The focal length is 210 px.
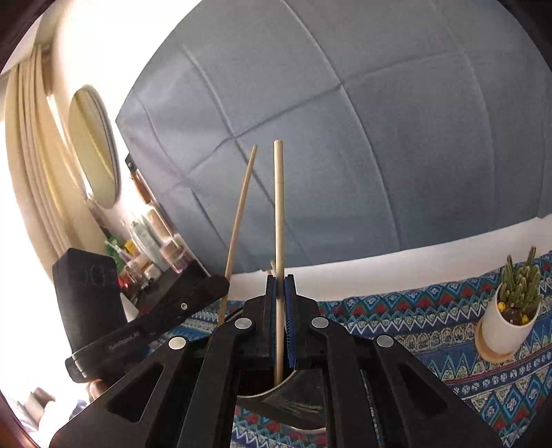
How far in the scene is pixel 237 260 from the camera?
565 millimetres

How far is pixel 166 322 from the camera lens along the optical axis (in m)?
0.122

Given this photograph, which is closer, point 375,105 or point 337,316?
point 375,105

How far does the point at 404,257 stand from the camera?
0.340 metres

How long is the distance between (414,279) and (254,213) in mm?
336

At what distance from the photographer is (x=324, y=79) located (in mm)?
240

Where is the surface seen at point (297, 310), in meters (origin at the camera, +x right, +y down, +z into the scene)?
(0.010, 0.036, 0.090)

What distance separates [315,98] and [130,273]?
0.955m

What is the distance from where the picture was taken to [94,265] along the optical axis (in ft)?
0.486

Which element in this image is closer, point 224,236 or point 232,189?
point 232,189

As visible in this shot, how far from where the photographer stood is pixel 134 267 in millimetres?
761

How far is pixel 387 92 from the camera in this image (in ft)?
0.701

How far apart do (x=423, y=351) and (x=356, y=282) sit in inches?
8.03

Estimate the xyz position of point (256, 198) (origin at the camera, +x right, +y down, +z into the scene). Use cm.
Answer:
(-3.6, -6.1, 41.3)

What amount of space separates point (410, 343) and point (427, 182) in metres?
0.234

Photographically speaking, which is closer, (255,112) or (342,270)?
(255,112)

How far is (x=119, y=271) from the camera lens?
853 millimetres
